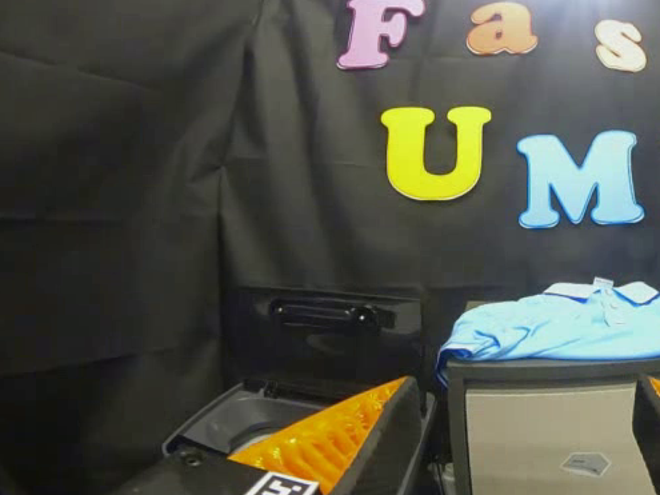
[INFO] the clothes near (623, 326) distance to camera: 36 cm.
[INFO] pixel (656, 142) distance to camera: 93 cm.
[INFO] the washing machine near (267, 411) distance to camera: 75 cm.
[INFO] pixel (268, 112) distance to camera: 130 cm.
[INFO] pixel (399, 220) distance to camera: 124 cm.
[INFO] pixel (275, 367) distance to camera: 79 cm.
